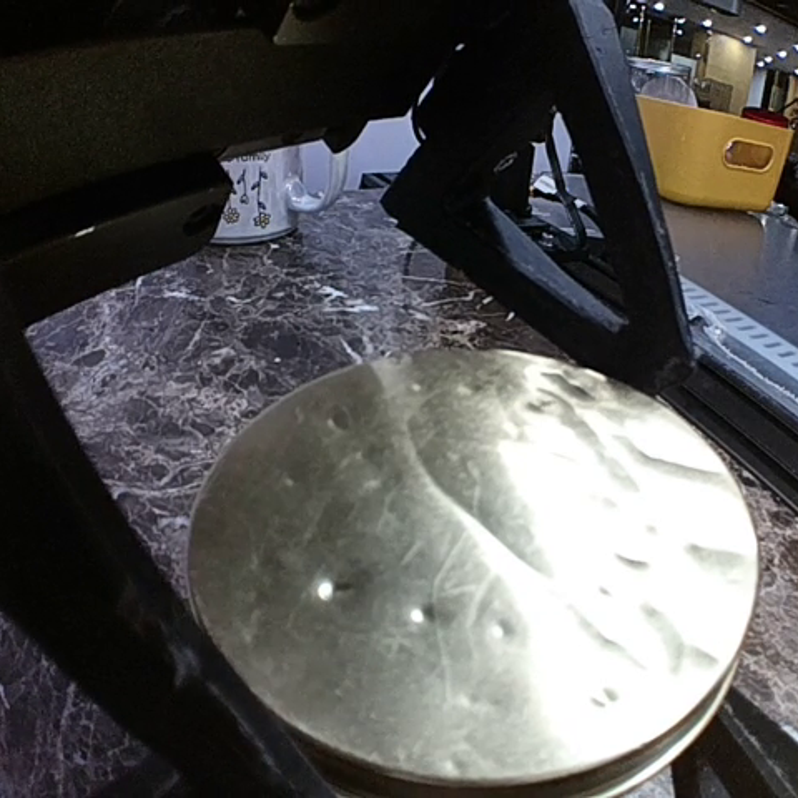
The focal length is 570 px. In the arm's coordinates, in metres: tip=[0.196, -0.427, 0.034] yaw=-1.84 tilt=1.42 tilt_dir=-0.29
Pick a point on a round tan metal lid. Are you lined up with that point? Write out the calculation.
Round tan metal lid: at (476, 564)
Where the gripper would land if lowered straight down: (474, 703)
Error right in the picture ~ -0.005 m
Error up in the picture ~ -0.001 m
Picture right, in the arm's axes = (cos(yaw), sin(yaw)) = (cos(-1.84), sin(-1.84)) = (-0.266, -0.964)
Picture up, in the arm's axes = (-sin(yaw), cos(yaw)) = (0.964, -0.266)
Move = error right * picture right + error up * picture up = -0.005 * (-0.266, -0.964) + (-0.001) * (0.964, -0.266) = (0.000, 0.005) m
New position = tip + move = (0.196, -0.427) + (0.000, 0.005) = (0.196, -0.422) m
Length of the move = sqrt(0.000**2 + 0.005**2) = 0.005 m
Lined up (within 0.02 m)? 0.005 < 0.02, so yes
